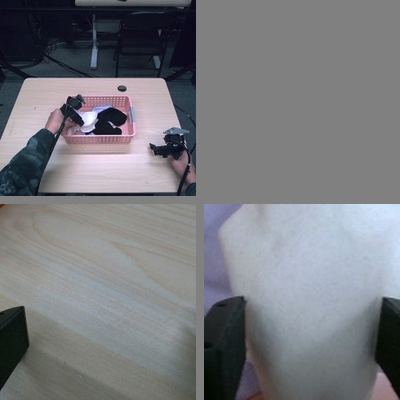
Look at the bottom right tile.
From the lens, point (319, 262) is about 10.0 cm away.
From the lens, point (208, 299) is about 13.5 cm away.
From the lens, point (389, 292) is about 10.1 cm away.
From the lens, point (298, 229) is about 10.3 cm away.
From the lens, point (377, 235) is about 10.4 cm away.
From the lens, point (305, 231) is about 10.3 cm away.
